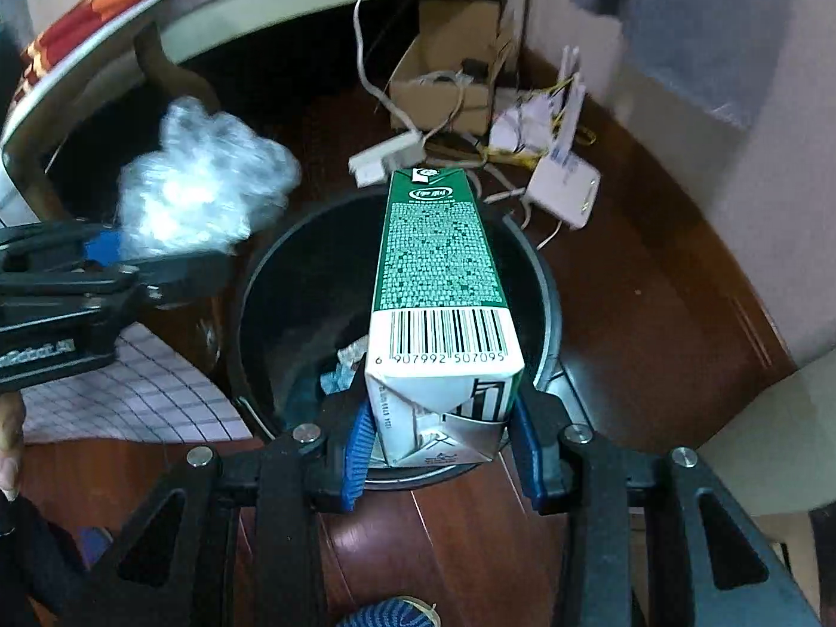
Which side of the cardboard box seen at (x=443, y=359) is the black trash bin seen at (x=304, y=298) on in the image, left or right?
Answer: Left
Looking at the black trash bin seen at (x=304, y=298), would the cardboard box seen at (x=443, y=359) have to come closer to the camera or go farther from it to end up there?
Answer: Farther
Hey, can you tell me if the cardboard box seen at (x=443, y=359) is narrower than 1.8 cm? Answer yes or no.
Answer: No
